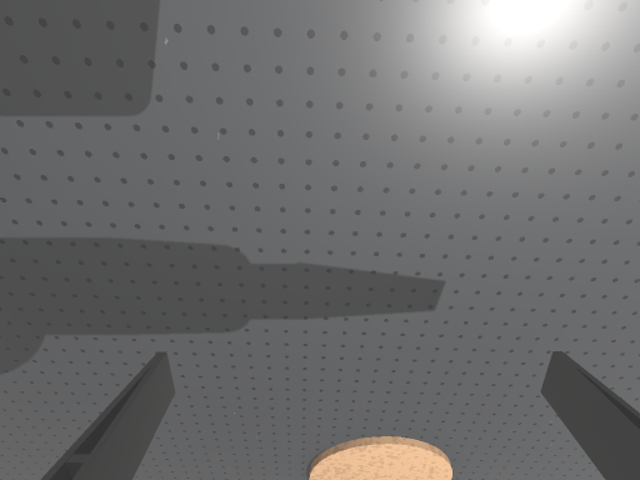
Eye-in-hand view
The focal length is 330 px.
Question: Guess how far the point at (384,109) is from the lens. Use mm.
Answer: 93

Question: I need to know: is the point at (248,458) over 93mm from the camera?
Answer: yes

Question: What distance is the coaster at (381,460) from the camera at in mm?
Answer: 194

Question: From where this photo was taken, how far away is the point at (333,161) in mm?
Answer: 101

